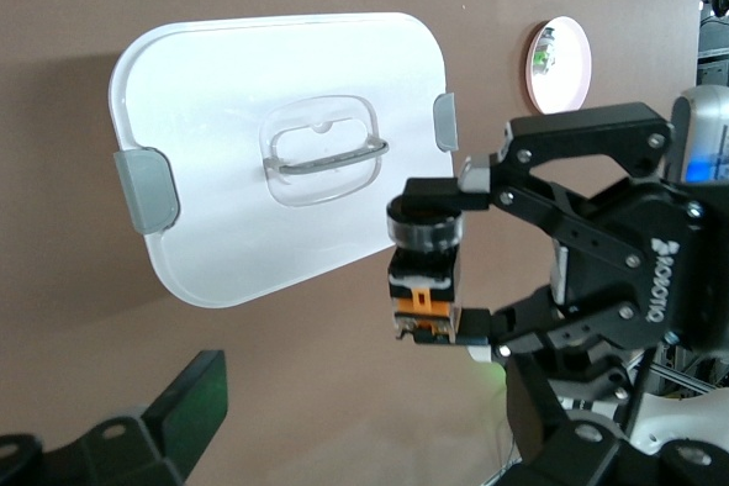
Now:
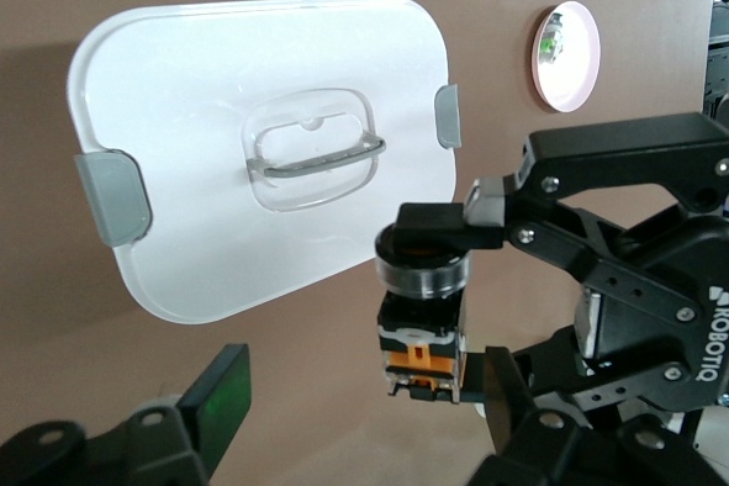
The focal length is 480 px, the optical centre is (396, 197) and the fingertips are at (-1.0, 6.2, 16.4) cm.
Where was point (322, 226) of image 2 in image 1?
[331, 220]
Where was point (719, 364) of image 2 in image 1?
[664, 306]
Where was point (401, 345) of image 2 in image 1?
[407, 291]
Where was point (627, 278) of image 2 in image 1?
[586, 231]
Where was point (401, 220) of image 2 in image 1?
[407, 189]
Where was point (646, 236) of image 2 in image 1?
[603, 201]
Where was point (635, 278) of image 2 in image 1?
[593, 231]
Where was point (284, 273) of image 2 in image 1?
[298, 262]
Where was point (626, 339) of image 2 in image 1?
[589, 287]
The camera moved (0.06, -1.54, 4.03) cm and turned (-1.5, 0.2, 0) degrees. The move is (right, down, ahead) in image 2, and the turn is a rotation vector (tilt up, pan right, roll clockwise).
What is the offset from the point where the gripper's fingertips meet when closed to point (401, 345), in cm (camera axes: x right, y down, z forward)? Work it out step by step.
Same point in image 1: (407, 291)
Lens distortion: small
Corrected for the turn = (407, 291) rotated by (1.5, -0.2, 0) degrees = (405, 278)
Disparity in y = 278 - 345 = -67 px
Pixels from centre = 278 - 197 = 81 px
Depth = (focal length * move down - pixels from centre * move ahead) / disparity = (480 * (-1.54) - 81 * 4.03) / (-67) = (-739.2 - 326.43) / (-67) = -1065.63 / (-67) = 15.9 cm
Right of the camera = (x - centre x) * depth / focal length = (401 - 396) * 15.9 / 480 = 0.2 cm
Down from the camera = (y - centre y) * depth / focal length = (345 - 197) * 15.9 / 480 = 4.9 cm
Offset = (right, down, depth) - fingertips = (0.2, 4.9, 15.9) - (-1.0, 6.2, 16.4) = (1.2, -1.3, -0.5) cm
If I closed now, would that point be between the fingertips? maybe
